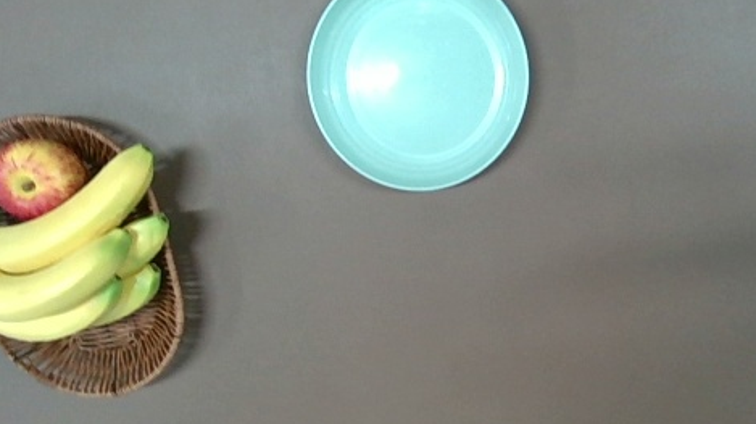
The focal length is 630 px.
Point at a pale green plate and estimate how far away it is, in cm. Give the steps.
Position in the image: (418, 74)
Edges: (307, 75), (529, 75)
Apparent size = 529 - 307 = 222 px
Actual size ~ 19.9 cm
Distance from the camera = focal length * actual size / apparent size = 630 * 19.9 / 222 = 56.5 cm
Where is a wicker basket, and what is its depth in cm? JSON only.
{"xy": [99, 357], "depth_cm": 64.2}
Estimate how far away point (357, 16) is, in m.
0.56
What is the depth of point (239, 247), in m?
0.62
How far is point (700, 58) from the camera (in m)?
0.57
